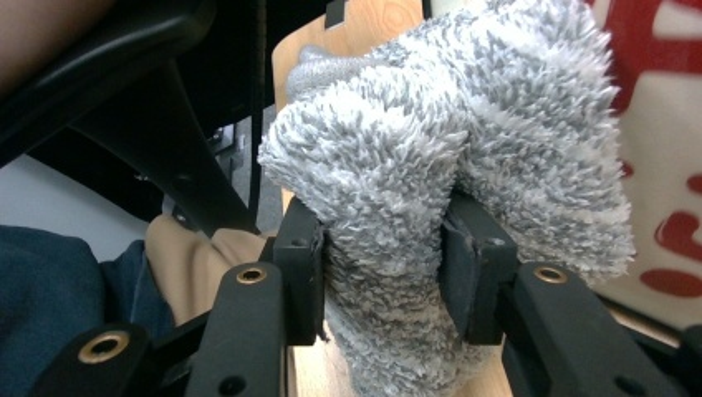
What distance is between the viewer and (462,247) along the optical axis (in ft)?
0.254

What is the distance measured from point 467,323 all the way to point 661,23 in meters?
0.077

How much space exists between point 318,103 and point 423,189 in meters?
0.031

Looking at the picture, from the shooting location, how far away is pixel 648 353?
0.202 feet

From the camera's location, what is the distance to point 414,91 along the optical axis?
7.9 centimetres

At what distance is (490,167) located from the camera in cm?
8.7

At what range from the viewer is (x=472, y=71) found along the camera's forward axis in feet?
0.266

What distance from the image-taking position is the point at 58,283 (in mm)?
202

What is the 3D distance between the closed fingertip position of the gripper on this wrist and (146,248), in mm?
213

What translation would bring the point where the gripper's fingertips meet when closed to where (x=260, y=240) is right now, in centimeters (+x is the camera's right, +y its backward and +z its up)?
(-7.8, -16.7, -2.6)

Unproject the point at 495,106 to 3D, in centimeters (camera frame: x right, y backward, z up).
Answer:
(3.3, -8.1, 2.1)

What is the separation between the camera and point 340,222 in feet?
0.278

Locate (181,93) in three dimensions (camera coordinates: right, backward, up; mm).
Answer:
(-141, -298, 87)

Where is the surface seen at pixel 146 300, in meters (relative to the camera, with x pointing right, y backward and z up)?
(-0.119, -0.209, -0.060)

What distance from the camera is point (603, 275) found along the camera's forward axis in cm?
9.0

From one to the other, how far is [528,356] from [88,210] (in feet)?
4.752

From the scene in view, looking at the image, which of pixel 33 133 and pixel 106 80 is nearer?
pixel 106 80

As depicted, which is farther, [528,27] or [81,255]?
[81,255]

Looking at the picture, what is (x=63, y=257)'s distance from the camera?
0.239 m

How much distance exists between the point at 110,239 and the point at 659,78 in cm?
147.6

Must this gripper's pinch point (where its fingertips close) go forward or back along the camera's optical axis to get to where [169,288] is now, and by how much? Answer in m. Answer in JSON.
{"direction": "forward", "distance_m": 0.118}

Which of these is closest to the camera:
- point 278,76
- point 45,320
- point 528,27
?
point 528,27

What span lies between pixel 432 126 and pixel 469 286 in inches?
1.38

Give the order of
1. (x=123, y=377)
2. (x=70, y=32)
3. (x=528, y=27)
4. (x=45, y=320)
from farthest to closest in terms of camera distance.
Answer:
(x=70, y=32) → (x=45, y=320) → (x=528, y=27) → (x=123, y=377)

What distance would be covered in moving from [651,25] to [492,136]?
4.1 cm

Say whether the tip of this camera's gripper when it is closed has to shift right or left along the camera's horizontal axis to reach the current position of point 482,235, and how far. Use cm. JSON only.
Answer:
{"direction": "right", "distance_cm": 1.9}
